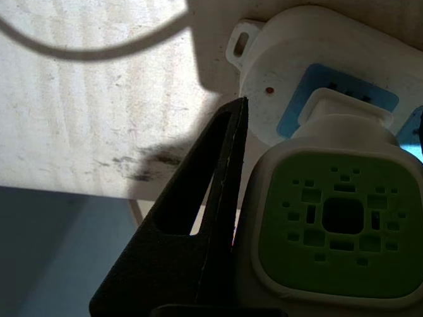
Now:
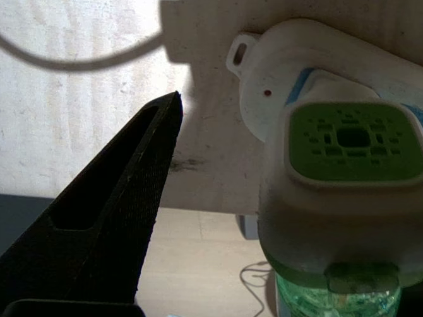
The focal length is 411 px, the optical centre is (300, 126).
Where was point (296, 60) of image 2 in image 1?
[303, 56]
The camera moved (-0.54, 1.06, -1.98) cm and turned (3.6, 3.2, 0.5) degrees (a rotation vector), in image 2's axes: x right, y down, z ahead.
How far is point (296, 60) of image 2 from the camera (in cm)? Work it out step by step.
In image 1: (303, 56)
Lens distortion: small
With the camera's turn undone = (303, 56) rotated by (-3.6, -3.2, -0.5) degrees = (280, 82)
Shift in y = 82 - 60 = 22 px
Pixels from centre = 82 - 126 = -44 px
Depth = (focal length * move down - pixels from centre * move ahead) / shift = (411 * 1.06 - (-44) * (-1.98)) / 22 = (435.66 - 87.12) / 22 = 348.54 / 22 = 15.8 cm
